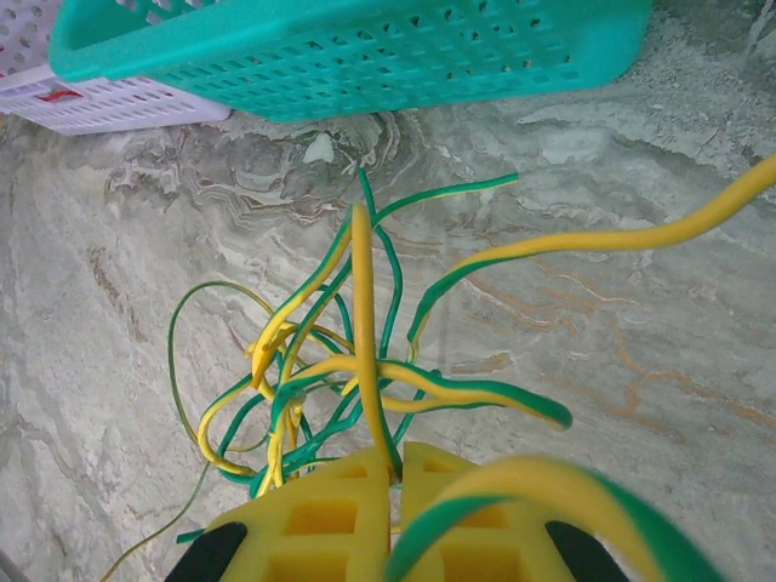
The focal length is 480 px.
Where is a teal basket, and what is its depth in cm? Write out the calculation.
Pixel: (292, 60)
Edge pixels: (51, 60), (632, 60)
Apparent size = 632 - 51 = 581 px
True size: about 23.3 cm
Distance = focal length * true size / apparent size = 480 * 23.3 / 581 = 19.2 cm
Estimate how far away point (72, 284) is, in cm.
36.7
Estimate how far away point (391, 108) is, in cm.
22.8
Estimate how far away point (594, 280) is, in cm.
16.7
